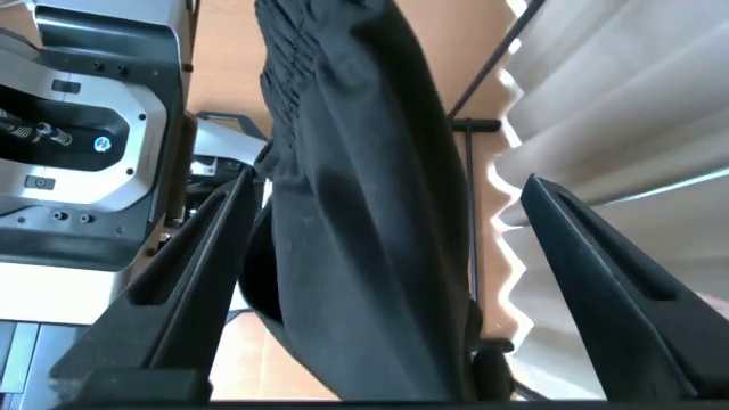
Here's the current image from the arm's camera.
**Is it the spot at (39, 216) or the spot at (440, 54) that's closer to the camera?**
the spot at (39, 216)

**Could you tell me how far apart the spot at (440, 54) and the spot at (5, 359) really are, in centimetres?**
130.4 centimeters

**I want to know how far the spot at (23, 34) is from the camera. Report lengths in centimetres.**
40.1 centimeters

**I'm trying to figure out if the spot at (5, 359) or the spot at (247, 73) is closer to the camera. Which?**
the spot at (5, 359)

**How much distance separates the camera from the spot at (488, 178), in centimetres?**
122.2 centimeters

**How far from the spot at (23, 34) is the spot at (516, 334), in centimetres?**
130.1 centimeters

